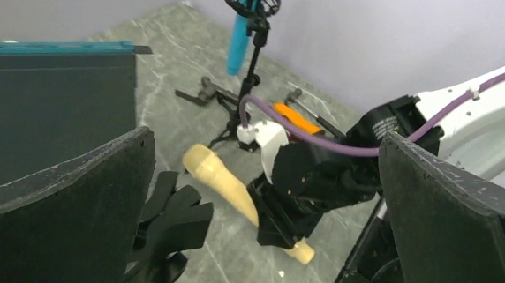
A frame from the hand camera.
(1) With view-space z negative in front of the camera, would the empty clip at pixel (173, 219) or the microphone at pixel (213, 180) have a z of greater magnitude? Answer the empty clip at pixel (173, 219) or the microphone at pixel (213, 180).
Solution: The microphone
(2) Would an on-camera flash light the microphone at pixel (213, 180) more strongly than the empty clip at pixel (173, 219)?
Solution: No
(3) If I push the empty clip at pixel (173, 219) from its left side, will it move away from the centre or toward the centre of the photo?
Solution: Toward the centre
